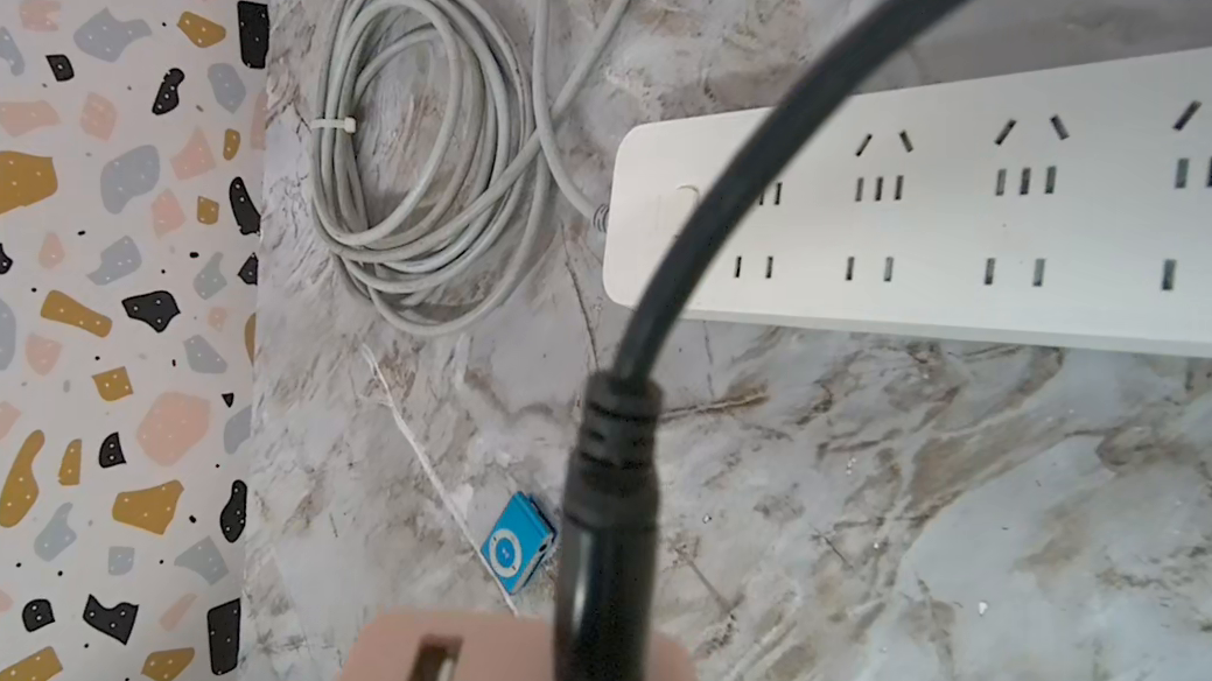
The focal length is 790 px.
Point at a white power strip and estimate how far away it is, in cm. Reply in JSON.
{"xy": [1151, 204], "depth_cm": 21.0}
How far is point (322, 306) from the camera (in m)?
0.556
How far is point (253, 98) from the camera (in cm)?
71.0
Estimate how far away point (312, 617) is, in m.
0.540
